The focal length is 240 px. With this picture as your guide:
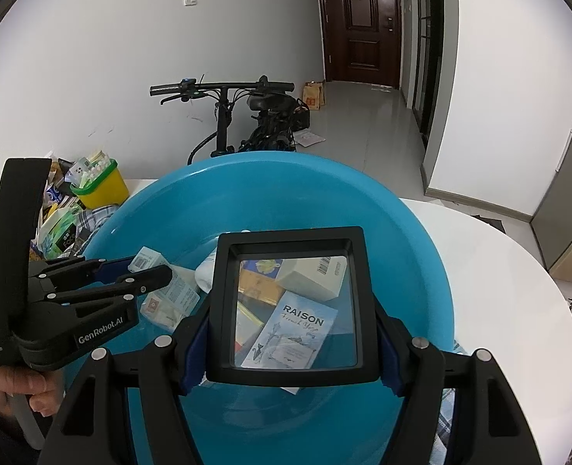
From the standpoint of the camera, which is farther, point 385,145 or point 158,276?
point 385,145

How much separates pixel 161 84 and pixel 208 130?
42.3cm

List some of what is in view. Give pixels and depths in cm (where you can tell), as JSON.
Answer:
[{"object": "black square magnifier", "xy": [290, 303], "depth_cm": 10.4}, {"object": "white table", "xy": [504, 283]}]

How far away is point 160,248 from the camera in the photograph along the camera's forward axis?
271 millimetres

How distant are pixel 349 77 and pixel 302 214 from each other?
155.49 inches

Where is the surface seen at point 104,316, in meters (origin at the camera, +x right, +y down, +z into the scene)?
(-0.097, 0.044, 0.093)

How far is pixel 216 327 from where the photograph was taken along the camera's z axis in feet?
0.31

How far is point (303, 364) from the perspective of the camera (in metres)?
0.09

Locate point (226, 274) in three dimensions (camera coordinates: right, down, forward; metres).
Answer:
(-0.027, 0.019, 0.106)

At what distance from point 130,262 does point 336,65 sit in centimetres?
407.2

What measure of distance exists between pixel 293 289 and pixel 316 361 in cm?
3.5

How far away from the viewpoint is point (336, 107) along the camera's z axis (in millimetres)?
2475

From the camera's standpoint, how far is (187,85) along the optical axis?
0.60 meters

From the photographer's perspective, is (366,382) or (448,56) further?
(448,56)

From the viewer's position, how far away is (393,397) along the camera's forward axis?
0.11 m

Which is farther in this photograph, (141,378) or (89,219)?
(89,219)

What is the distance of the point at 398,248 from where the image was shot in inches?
7.02

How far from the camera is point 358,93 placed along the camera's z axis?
2.83 meters
